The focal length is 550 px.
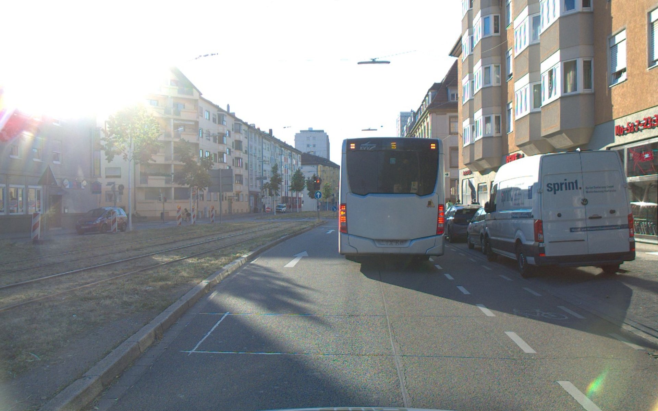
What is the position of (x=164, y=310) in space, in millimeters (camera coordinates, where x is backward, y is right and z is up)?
(-7639, -2342, -1432)

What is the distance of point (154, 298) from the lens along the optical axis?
28.3ft

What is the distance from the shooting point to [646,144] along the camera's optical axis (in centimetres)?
1850

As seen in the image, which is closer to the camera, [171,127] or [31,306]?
[31,306]

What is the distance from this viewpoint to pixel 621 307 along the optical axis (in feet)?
27.9

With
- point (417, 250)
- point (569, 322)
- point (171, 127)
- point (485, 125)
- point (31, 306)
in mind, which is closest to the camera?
point (569, 322)

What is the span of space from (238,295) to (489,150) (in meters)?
25.5

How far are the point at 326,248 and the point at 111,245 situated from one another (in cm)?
863

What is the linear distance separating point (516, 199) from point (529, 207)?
96 centimetres

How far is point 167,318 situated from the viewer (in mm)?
7051

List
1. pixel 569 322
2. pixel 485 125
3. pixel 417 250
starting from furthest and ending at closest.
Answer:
pixel 485 125
pixel 417 250
pixel 569 322

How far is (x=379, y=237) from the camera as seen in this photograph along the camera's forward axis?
12.9m

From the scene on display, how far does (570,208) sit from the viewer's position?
1098cm

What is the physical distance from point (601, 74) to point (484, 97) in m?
13.4

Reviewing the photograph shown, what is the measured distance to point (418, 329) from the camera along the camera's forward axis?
692cm

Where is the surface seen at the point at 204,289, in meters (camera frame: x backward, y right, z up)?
(-9.59, -2.25, -1.45)

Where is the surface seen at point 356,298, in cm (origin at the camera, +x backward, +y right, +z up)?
(-929, 37, -155)

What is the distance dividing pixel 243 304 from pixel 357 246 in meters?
4.83

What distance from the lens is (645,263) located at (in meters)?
12.7

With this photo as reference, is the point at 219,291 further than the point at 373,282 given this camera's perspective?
No

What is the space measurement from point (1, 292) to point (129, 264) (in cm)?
476

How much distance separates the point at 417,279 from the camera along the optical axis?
11.8 m

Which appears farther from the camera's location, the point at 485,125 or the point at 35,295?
the point at 485,125
